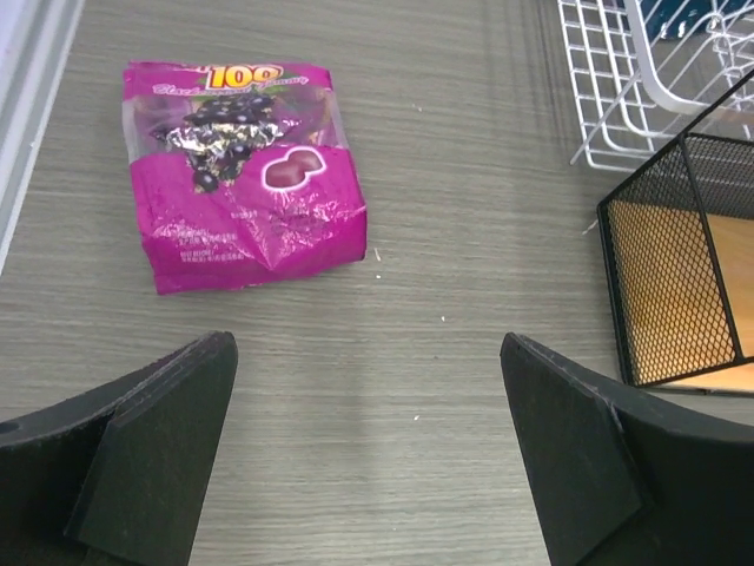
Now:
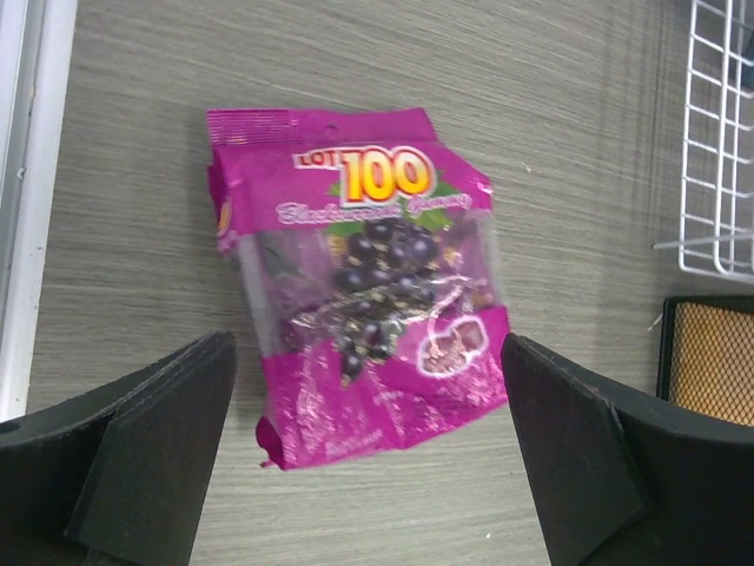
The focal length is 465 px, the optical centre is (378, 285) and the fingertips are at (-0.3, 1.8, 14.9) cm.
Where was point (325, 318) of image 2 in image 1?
[176, 138]
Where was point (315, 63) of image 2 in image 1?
[229, 55]
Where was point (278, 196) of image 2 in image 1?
[155, 80]
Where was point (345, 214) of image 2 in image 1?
[207, 92]
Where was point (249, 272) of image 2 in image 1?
[126, 117]
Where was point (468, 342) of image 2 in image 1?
[306, 165]
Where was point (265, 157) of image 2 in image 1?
[151, 65]
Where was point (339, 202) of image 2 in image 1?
[204, 87]
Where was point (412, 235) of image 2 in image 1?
[254, 96]
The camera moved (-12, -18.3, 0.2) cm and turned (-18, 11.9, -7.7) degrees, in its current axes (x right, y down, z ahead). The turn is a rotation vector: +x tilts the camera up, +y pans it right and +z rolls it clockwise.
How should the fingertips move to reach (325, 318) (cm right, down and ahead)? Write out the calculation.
In image 1: (176, 138)
Lens distortion: small
Without the rotation = (176, 138) rotated by (18, -11.9, 7.7) degrees = (32, -130)
Parallax in y = -130 − 318 = -448 px
Pixels from centre = -130 − 285 = -415 px
Depth = (focal length × move down − pixels from centre × move ahead) ÷ parallax = (465 × (-18.3) − (-415) × 0.2) ÷ (-448) = (-8509.5 − (-83)) ÷ (-448) = -8426.5 ÷ (-448) = 18.8 cm
Right of the camera = (x − centre x) × depth ÷ focal length = (325 − 378) × 18.8 ÷ 465 = -2.1 cm
Down from the camera = (y − centre y) × depth ÷ focal length = (318 − 285) × 18.8 ÷ 465 = 1.3 cm
Offset = (right, down, depth) − fingertips = (-2.1, 1.3, 18.8) − (-0.3, 1.8, 14.9) = (-1.8, -0.5, 3.9) cm
Between the fingers? no
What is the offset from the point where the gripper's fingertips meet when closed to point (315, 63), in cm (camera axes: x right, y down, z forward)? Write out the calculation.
In image 1: (229, 55)
Lens distortion: small
Without the rotation = (229, 55) rotated by (18, -11.9, 7.7) degrees = (110, -247)
Parallax in y = -247 − 63 = -310 px
Pixels from centre = -247 − 285 = -532 px
Depth = (focal length × move down − pixels from centre × move ahead) ÷ parallax = (465 × (-18.3) − (-532) × 0.2) ÷ (-310) = (-8509.5 − (-106.4)) ÷ (-310) = -8403.1 ÷ (-310) = 27.1 cm
Right of the camera ≈ -3.7 cm
Down from the camera ≈ -13.1 cm
Offset = (right, down, depth) − fingertips = (-3.7, -13.1, 27.1) − (-0.3, 1.8, 14.9) = (-3.4, -14.9, 12.2) cm
Between the fingers? no
